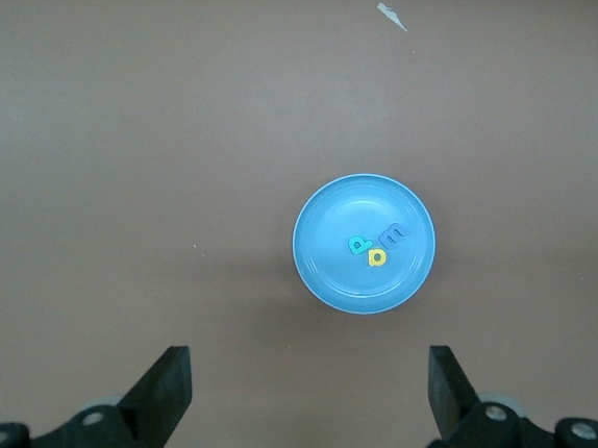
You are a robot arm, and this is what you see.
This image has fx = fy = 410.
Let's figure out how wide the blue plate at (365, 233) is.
About 0.197 m across.

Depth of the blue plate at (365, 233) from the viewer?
0.576 m or so.

